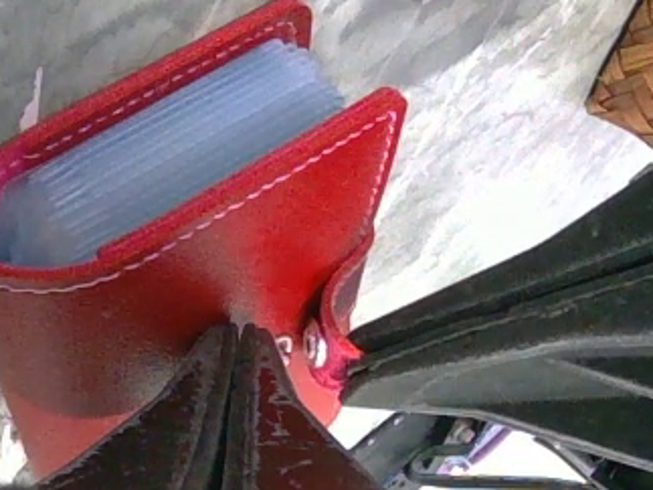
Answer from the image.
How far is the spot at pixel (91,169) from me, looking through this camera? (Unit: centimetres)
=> 12.6
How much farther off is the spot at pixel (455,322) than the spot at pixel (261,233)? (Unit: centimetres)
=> 2.4
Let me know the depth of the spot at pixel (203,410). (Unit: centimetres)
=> 10.2
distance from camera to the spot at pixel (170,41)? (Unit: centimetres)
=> 13.8
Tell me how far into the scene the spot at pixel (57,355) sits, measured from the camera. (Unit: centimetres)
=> 12.3
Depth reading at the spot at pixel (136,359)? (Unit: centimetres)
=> 13.1
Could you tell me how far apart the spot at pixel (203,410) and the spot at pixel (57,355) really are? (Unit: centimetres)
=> 3.2
